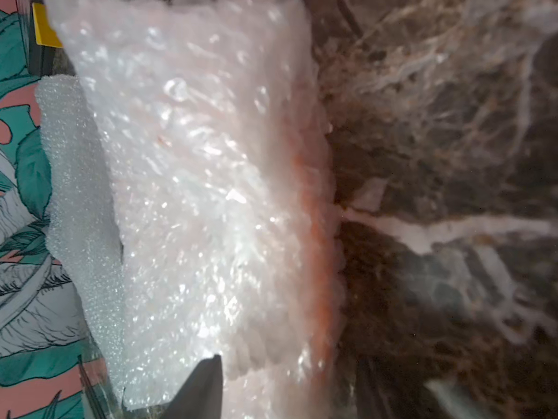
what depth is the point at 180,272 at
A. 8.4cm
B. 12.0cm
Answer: B.
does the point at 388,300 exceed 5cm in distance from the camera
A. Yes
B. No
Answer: A.
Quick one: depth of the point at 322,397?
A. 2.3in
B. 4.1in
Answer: B.
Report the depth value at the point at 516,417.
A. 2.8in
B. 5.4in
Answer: A.
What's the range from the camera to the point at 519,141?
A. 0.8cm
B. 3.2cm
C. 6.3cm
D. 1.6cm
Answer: C.
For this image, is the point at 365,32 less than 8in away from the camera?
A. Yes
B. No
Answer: A.
